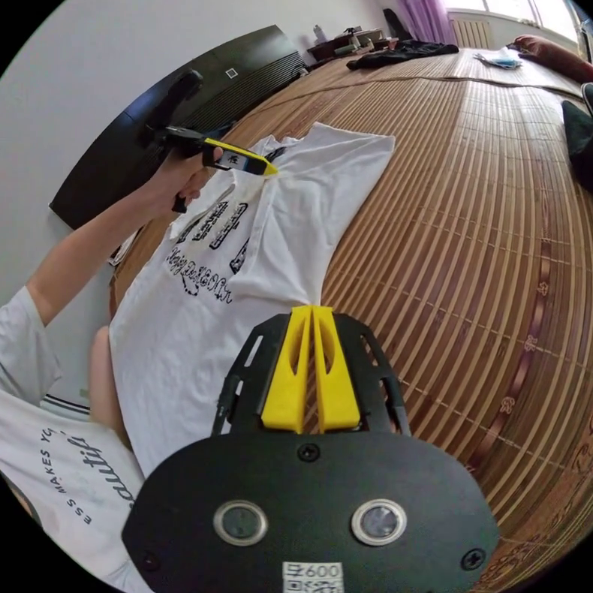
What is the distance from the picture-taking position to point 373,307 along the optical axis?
21.7 cm

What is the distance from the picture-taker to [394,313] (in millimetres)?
201

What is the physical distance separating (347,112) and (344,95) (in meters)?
0.207

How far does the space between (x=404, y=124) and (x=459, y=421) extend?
506 mm

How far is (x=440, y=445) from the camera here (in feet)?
0.424

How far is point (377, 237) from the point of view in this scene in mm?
248

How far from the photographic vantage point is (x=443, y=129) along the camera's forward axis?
260 mm

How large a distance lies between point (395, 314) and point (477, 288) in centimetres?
9.0

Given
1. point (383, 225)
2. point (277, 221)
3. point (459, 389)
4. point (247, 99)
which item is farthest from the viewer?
point (247, 99)

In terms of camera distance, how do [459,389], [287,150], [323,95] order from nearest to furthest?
[459,389] → [287,150] → [323,95]

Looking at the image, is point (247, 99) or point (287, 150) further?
point (247, 99)

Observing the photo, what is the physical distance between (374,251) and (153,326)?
1.685 feet

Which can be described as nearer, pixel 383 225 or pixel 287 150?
pixel 383 225

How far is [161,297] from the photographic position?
19.12 inches

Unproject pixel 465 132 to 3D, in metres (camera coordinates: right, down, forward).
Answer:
(0.302, -0.292, 0.232)

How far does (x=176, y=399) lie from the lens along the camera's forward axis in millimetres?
319

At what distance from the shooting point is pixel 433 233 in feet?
0.687

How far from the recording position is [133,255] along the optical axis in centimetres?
87.3

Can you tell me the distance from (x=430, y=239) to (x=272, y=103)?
4.308ft

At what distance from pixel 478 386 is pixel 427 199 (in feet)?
0.758

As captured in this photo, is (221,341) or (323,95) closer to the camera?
(221,341)

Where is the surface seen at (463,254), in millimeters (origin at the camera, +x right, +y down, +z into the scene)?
(179, -43, 182)

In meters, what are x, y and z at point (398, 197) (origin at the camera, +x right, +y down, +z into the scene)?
(0.142, -0.138, 0.254)
